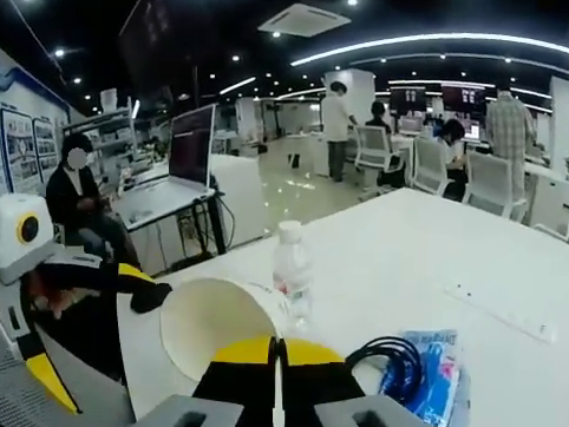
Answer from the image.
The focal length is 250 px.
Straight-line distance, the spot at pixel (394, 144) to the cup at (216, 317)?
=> 3.33 m
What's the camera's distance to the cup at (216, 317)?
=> 0.13 m
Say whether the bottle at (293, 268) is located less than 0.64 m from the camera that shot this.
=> yes
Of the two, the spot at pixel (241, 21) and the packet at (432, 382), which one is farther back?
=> the spot at pixel (241, 21)
